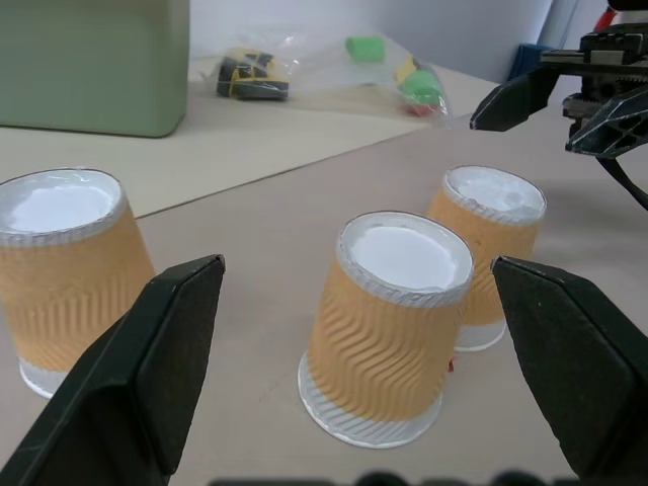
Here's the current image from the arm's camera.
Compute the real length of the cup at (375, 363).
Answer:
10.9 cm
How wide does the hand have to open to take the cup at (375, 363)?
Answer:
6.0 cm
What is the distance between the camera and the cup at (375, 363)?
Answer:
16.8 cm
